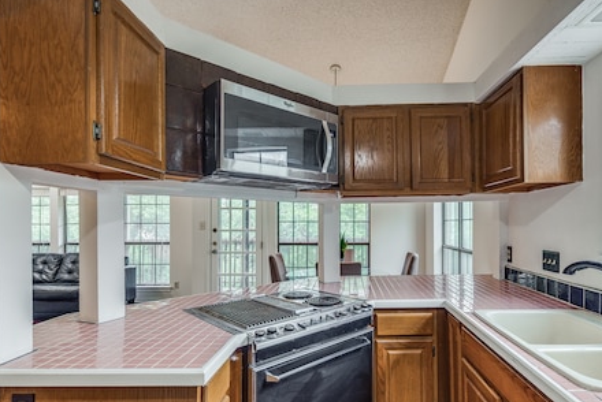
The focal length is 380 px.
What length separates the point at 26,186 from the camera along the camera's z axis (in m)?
1.42

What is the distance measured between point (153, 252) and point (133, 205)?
80cm

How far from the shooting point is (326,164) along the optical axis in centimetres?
216

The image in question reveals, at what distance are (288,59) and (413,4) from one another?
1465 millimetres

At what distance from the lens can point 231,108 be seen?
1.80 meters

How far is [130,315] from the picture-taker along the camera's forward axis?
1918 millimetres

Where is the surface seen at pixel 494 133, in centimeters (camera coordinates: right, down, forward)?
(113, -39, 209)

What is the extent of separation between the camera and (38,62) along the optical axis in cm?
131

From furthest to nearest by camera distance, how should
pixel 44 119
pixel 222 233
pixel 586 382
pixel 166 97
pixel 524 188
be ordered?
pixel 222 233 > pixel 524 188 > pixel 166 97 > pixel 44 119 > pixel 586 382

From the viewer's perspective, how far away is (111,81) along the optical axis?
4.53 ft

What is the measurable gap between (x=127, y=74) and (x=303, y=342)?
129cm

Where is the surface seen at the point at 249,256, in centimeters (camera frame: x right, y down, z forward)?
(-75, 87, 588)

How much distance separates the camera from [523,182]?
5.90 feet

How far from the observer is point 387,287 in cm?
251

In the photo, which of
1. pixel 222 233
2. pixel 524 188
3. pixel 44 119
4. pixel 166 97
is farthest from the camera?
pixel 222 233

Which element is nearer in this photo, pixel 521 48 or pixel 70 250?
pixel 521 48

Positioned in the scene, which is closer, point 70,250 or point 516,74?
point 516,74

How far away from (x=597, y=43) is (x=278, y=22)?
94.4 inches

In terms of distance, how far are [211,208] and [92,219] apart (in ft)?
13.4

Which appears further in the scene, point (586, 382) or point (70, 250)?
point (70, 250)

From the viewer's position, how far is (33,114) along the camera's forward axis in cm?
130

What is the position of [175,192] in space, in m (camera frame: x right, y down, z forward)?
(-0.64, -0.04, 2.08)

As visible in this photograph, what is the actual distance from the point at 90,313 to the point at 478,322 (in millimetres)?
1745
